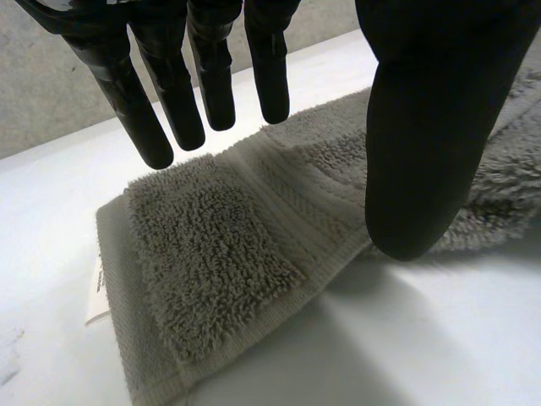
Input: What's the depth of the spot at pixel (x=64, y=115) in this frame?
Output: around 611 millimeters
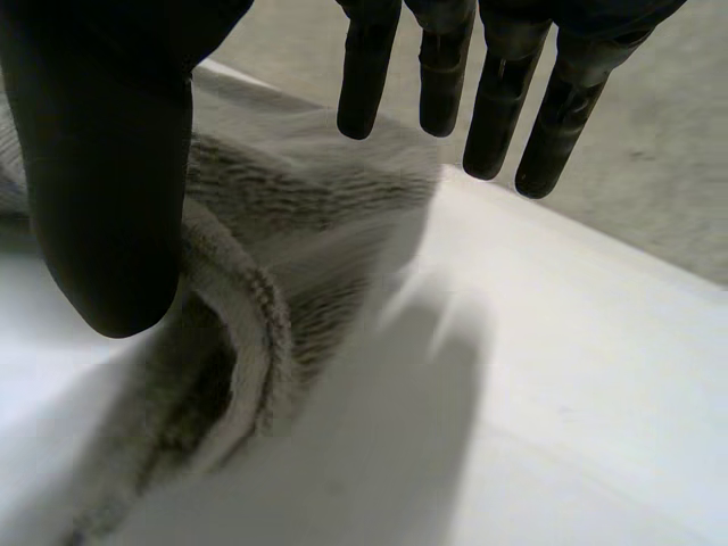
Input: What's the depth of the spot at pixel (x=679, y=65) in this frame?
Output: around 541 millimeters
